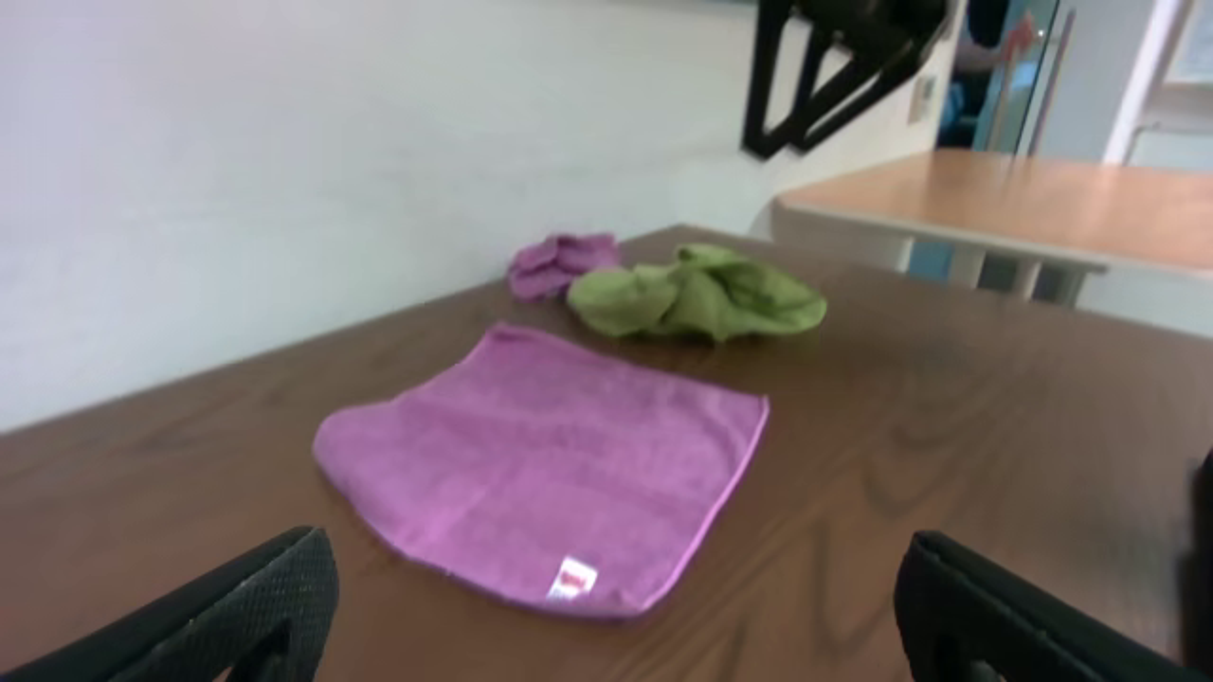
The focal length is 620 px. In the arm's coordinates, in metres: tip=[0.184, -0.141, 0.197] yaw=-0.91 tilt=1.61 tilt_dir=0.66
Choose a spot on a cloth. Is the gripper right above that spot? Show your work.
Cloth: pixel (558, 455)
Where the gripper would land: below the image
Gap right in the image ≈ -0.034 m
Gap up in the image ≈ 0.321 m
Image right, in the arm's axes = (cos(yaw), sin(yaw)) = (cos(-0.91), sin(-0.91)) = (0.614, -0.790)
Image up, in the arm's axes = (-sin(yaw), cos(yaw)) = (0.790, 0.614)
Move = gap right × image right + gap up × image up = -0.034 × (0.614, -0.790) + 0.321 × (0.790, 0.614) = (0.233, 0.224) m
New position = tip + move = (0.184, -0.141) + (0.233, 0.224) = (0.417, 0.083) m
Length of the move = √(0.233² + 0.224²) = 0.323 m
Lined up (within 0.02 m)? 0.323 ≥ 0.02, so no
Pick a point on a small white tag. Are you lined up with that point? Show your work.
Small white tag: pixel (575, 578)
Where the gripper would land: below the image
Gap right in the image ≈ -0.015 m
Gap up in the image ≈ 0.200 m
Image right, in the arm's axes = (cos(yaw), sin(yaw)) = (cos(-0.91), sin(-0.91)) = (0.614, -0.790)
Image up, in the arm's axes = (-sin(yaw), cos(yaw)) = (0.790, 0.614)
Move = gap right × image right + gap up × image up = -0.015 × (0.614, -0.790) + 0.200 × (0.790, 0.614) = (0.149, 0.135) m
New position = tip + move = (0.184, -0.141) + (0.149, 0.135) = (0.333, -0.006) m
Length of the move = √(0.149² + 0.135²) = 0.201 m
Lined up (within 0.02 m)? 0.201 ≥ 0.02, so no
